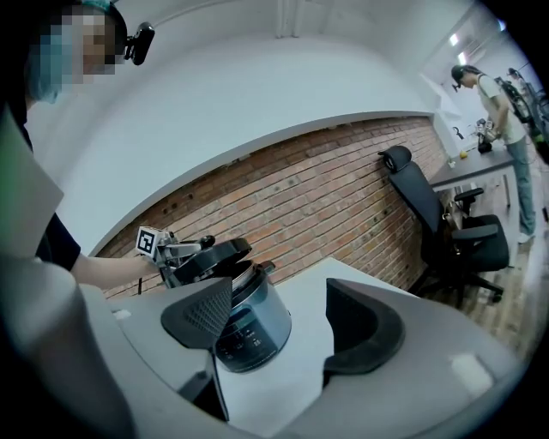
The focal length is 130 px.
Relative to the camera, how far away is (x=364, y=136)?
73.6cm

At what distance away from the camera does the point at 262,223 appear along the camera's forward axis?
2.137ft

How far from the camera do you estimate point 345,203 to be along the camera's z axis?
68.3cm

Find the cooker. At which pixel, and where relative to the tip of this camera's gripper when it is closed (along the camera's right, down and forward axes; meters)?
[248,330], offset (-0.043, 0.156, 0.084)

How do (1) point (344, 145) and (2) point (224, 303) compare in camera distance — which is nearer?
(2) point (224, 303)

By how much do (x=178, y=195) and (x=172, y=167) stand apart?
0.190 meters

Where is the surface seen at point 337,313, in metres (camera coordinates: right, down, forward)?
(0.042, 0.067, 0.072)

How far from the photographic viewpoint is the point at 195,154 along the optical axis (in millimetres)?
514

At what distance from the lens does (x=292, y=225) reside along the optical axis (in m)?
0.657

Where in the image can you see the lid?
(215, 258)

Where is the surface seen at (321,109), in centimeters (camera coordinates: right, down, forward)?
(25.1, -59.5, 57.5)

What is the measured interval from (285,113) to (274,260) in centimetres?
75.3

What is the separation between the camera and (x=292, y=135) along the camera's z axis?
64.3 centimetres

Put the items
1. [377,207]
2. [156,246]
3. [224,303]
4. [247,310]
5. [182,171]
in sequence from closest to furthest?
[224,303] → [247,310] → [156,246] → [182,171] → [377,207]

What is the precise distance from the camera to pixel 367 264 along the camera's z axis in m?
0.661

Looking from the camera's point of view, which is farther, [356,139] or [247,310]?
[356,139]

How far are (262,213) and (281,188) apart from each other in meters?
0.164

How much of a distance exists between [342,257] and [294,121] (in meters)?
0.762

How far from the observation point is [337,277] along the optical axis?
43.6 cm
